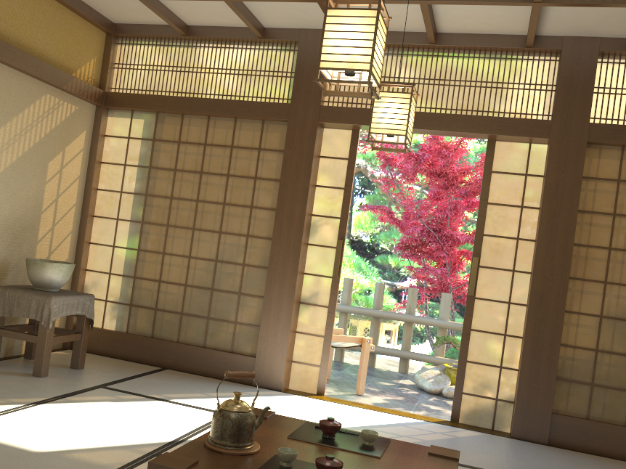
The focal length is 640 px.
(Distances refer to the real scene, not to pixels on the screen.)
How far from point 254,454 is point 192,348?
318 cm

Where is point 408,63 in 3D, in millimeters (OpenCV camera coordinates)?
(767, -1375, 5233)

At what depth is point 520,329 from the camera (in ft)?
16.3

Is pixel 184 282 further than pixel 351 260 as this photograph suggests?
No

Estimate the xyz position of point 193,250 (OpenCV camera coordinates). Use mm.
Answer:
(-1046, 143, 5608)

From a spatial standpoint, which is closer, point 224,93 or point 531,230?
point 531,230

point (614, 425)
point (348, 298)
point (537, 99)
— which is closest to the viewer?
point (614, 425)

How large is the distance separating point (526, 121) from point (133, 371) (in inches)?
143

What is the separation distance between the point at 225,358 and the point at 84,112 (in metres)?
2.52

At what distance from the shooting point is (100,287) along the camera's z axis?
582 centimetres

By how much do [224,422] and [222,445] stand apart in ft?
0.28

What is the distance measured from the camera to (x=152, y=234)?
572 cm

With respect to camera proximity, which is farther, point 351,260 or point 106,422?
point 351,260

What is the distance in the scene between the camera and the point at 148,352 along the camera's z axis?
5599mm

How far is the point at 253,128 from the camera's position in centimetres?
554

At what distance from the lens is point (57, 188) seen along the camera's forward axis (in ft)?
17.9

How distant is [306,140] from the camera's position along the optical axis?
531cm

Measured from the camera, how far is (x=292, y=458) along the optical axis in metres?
2.31

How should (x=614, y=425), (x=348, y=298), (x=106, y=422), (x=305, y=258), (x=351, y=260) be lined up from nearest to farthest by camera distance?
1. (x=106, y=422)
2. (x=614, y=425)
3. (x=305, y=258)
4. (x=348, y=298)
5. (x=351, y=260)

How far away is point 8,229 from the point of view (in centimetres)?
495

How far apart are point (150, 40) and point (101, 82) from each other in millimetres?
592

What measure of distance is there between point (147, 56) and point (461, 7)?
285cm

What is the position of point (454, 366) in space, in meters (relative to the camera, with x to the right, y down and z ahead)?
(1.52, 1.42, 6.93)
